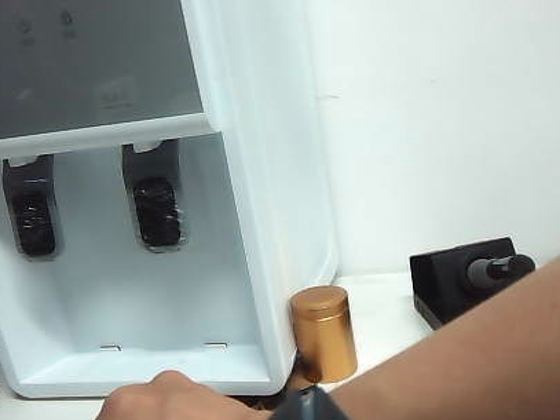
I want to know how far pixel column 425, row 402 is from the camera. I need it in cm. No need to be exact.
~20 cm

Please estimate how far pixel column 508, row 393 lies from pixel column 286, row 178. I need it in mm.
~338 mm

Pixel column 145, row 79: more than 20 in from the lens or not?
No

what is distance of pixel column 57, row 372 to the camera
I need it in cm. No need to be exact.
~54 cm

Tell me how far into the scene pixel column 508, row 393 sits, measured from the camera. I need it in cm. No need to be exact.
~18 cm

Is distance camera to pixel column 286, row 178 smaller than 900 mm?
Yes

